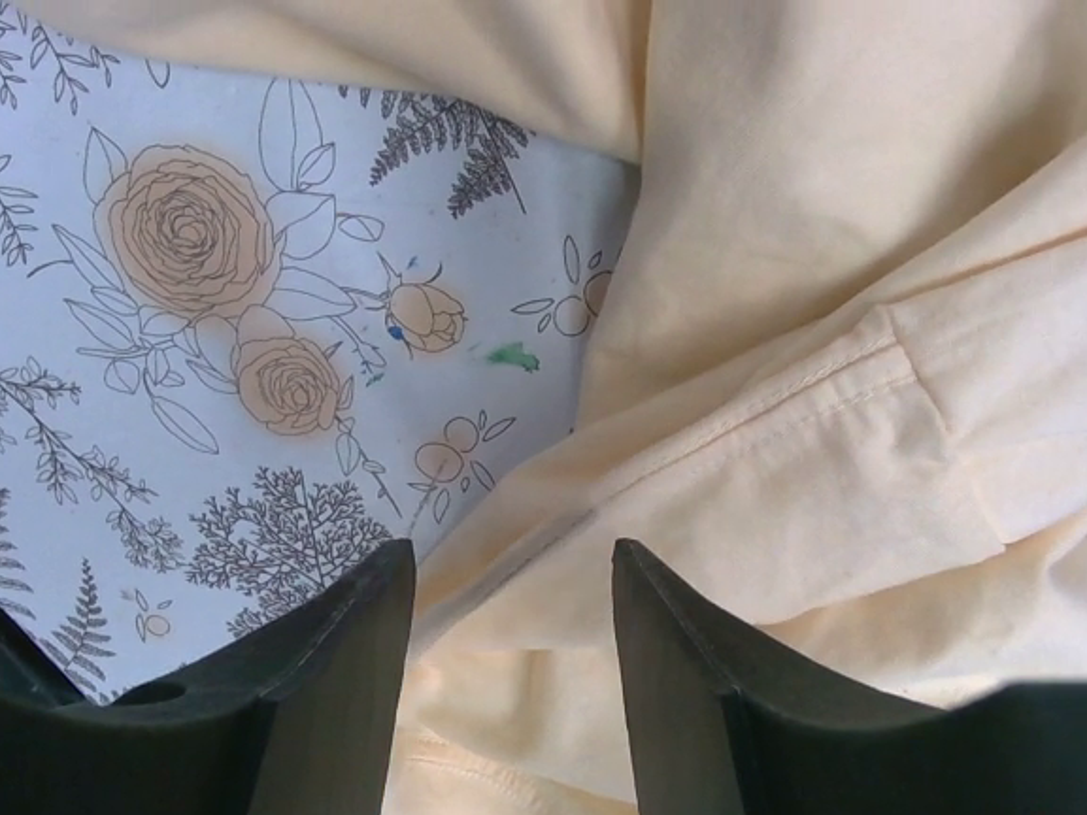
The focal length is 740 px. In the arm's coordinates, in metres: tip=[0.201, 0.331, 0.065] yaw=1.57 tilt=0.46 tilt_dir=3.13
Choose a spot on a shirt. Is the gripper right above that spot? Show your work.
Shirt: at (801, 436)
Going straight down, the gripper lands at: (511, 484)
Error right in the picture ≈ 0.055 m
Error up in the picture ≈ 0.025 m
Picture right, in the arm's axes = (cos(yaw), sin(yaw)) = (cos(1.57), sin(1.57)) = (0.001, 1.000)
Picture up, in the arm's axes = (-sin(yaw), cos(yaw)) = (-1.000, 0.001)
Move = error right × picture right + error up × picture up = 0.055 × (0.001, 1.000) + 0.025 × (-1.000, 0.001) = (-0.025, 0.055) m
Target = tip + move = (0.201, 0.331) + (-0.025, 0.055) = (0.176, 0.386) m
Length of the move = √((-0.025)² + 0.055²) = 0.060 m
Lined up (within 0.02 m)? 0.060 ≥ 0.02, so no
